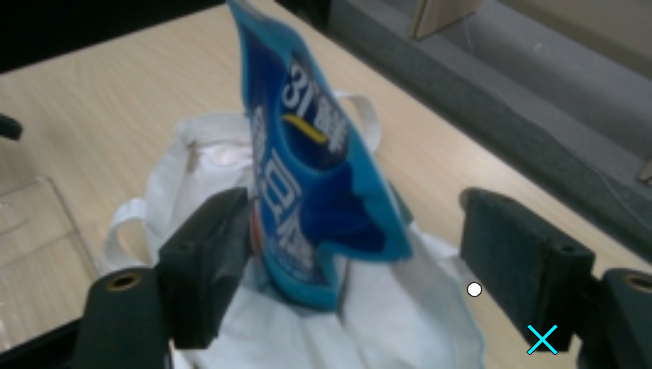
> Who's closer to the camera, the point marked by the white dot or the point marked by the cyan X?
The point marked by the cyan X.
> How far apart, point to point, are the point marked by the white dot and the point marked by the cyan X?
~11.6 inches.
